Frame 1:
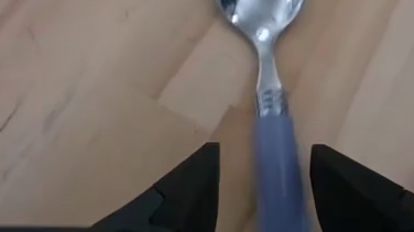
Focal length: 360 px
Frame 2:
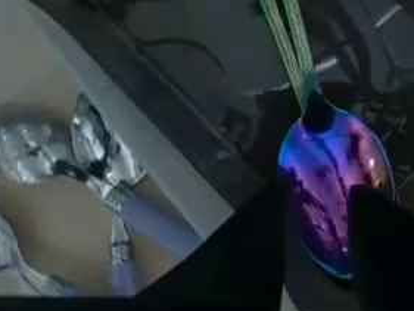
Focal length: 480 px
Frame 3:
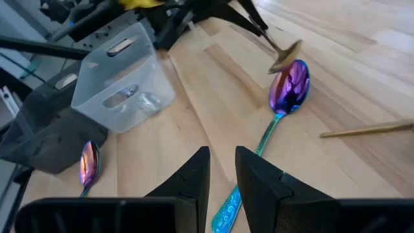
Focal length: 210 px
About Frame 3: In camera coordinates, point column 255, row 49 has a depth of 34.2 cm.
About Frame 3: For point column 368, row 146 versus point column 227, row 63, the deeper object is point column 227, row 63.
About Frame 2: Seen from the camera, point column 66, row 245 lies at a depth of 24.1 cm.
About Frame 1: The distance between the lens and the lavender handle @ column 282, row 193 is 10.4 cm.
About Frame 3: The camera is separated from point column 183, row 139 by 28.5 cm.
